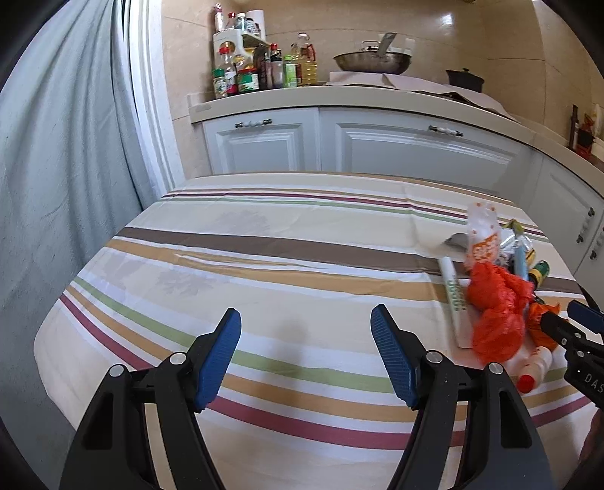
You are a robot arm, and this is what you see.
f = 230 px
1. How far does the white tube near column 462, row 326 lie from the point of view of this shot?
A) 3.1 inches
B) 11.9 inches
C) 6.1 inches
C)
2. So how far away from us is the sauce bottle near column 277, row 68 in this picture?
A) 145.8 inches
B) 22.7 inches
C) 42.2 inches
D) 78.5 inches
B)
